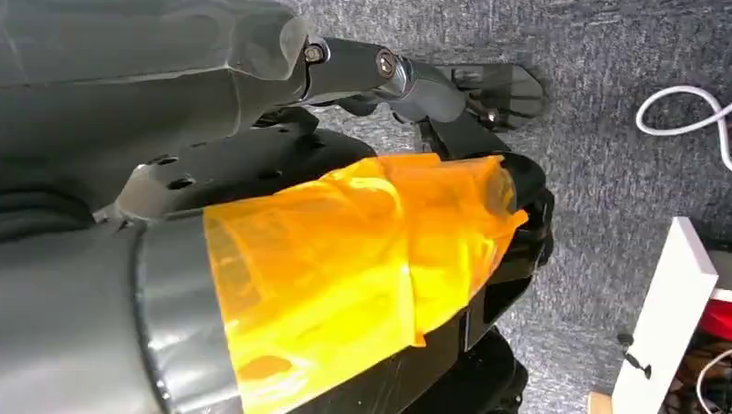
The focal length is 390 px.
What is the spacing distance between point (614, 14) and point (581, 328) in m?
0.498

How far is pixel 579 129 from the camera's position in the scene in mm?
537

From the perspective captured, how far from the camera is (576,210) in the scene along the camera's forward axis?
0.587 meters

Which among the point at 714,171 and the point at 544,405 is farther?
the point at 544,405

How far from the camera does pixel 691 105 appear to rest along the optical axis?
47.0 centimetres

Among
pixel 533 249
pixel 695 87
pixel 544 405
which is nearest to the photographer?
pixel 533 249

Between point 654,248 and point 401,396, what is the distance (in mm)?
554

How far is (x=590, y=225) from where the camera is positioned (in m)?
0.588

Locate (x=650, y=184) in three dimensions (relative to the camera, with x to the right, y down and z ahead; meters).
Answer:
(0.385, -0.030, 0.526)

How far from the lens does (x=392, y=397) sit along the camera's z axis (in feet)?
0.581

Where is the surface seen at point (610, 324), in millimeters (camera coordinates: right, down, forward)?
(411, 198, 650)

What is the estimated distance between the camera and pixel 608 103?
509 mm

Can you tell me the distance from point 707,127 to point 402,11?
0.419 metres

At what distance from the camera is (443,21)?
557mm

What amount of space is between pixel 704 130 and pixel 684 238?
0.134m

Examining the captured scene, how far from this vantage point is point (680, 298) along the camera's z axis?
0.468 metres

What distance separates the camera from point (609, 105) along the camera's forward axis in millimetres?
508

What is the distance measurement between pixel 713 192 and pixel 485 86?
12.69 inches

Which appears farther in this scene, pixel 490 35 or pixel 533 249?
pixel 490 35

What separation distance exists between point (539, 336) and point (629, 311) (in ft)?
0.524

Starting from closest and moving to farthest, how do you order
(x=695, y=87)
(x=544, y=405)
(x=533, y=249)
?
(x=533, y=249)
(x=695, y=87)
(x=544, y=405)

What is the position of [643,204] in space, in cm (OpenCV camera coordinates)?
(38.6, -0.3, 54.1)
